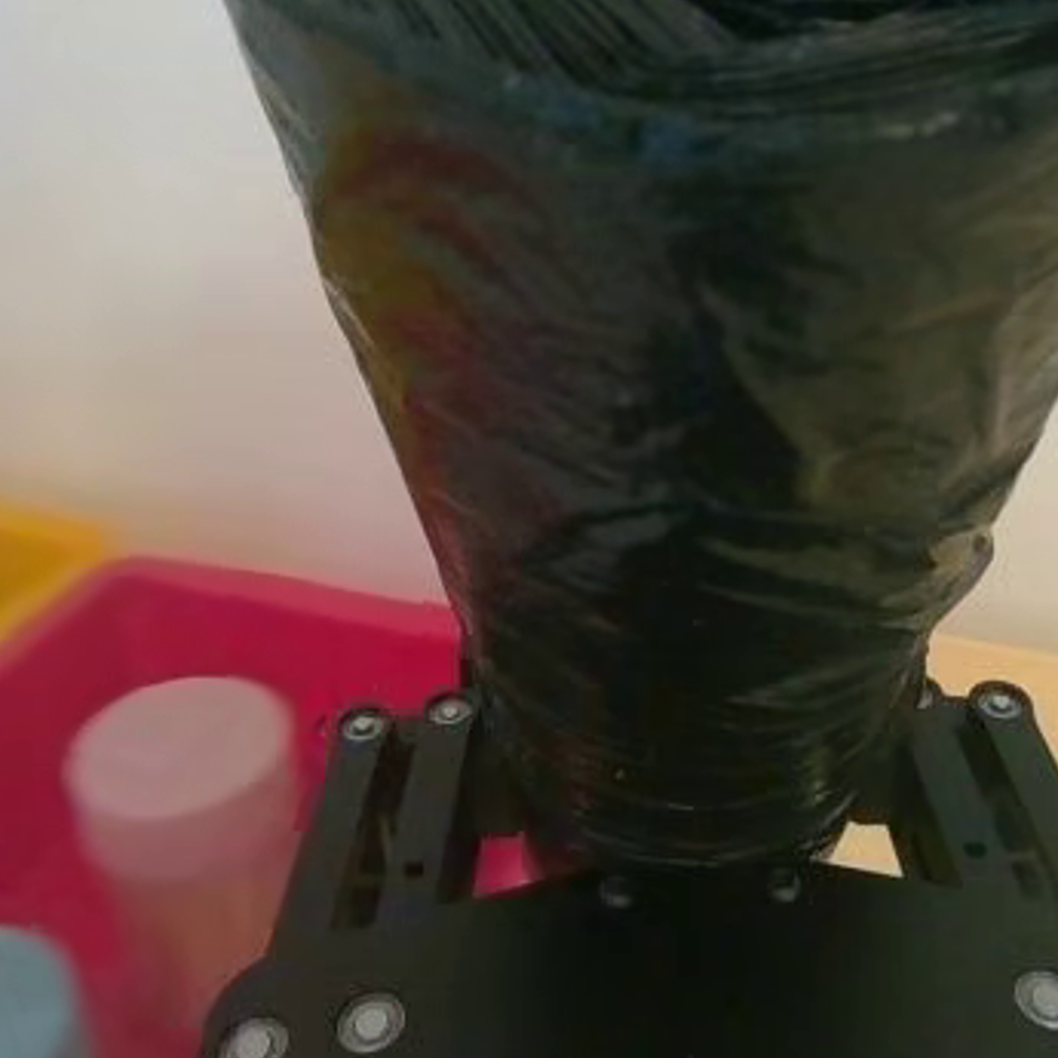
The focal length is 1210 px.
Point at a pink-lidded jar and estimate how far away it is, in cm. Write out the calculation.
Location: (179, 771)
Edges: (175, 682), (194, 1028)
Size in the image = sqrt((194 - 175)^2 + (1028 - 682)^2) = 347 px
Actual size: about 8.5 cm
Depth = focal length * actual size / size in the image = 1210 * 8.5 / 347 = 29.6 cm
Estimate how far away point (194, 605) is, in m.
0.373
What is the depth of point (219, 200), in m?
0.386
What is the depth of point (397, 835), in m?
0.133
